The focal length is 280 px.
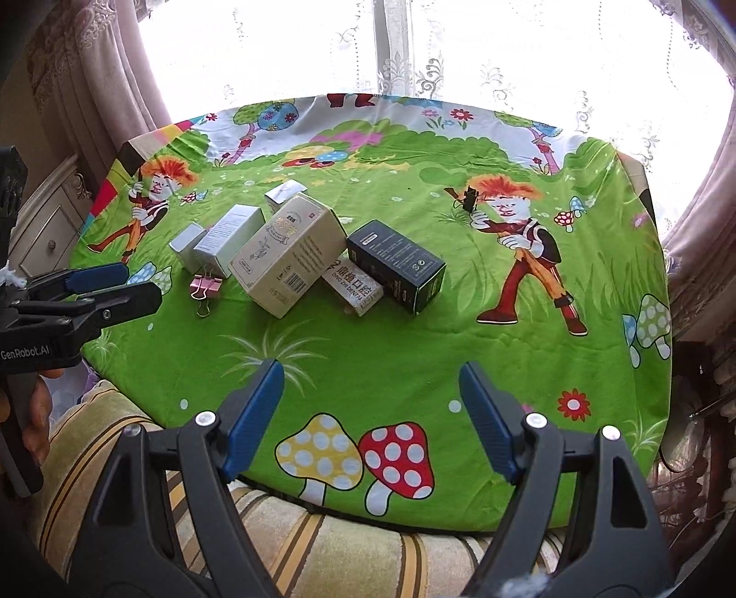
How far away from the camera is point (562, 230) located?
0.997 feet

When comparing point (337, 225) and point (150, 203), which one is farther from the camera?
point (150, 203)

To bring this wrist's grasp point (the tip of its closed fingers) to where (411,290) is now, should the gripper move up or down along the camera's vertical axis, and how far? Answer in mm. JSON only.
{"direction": "up", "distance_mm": 32}

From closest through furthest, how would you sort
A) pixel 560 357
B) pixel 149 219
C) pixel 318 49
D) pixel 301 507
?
pixel 301 507 → pixel 560 357 → pixel 149 219 → pixel 318 49

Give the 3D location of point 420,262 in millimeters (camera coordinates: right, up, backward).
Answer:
(39, 18, -227)

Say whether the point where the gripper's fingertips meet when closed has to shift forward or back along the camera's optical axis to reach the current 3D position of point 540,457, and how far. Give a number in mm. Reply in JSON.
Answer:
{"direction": "back", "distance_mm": 77}

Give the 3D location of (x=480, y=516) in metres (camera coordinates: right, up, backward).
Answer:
(0.075, -0.160, -0.136)

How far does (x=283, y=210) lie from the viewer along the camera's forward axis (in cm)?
23.8

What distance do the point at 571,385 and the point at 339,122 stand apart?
1.879 feet

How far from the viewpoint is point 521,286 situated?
0.25 metres

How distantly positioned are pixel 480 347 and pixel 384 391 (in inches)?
3.40

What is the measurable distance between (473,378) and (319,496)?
14.9 cm

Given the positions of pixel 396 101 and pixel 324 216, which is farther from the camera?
pixel 396 101

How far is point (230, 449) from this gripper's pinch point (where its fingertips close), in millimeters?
81

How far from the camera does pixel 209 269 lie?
0.28 m

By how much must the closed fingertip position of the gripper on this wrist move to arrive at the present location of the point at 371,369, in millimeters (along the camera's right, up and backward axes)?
(-1, -29, -85)

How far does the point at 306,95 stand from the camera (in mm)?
575

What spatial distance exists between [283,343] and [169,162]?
19.29 inches

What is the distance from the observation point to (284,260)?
0.707ft

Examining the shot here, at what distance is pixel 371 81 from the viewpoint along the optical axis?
0.53 m

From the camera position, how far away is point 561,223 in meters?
0.31

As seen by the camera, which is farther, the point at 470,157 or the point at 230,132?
the point at 230,132

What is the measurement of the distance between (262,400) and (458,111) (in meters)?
0.58

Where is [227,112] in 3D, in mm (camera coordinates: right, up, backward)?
(-369, 441, -549)

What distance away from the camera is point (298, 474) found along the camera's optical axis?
164mm

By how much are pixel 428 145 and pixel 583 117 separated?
14.96 inches

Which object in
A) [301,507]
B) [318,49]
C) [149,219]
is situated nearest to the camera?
[301,507]
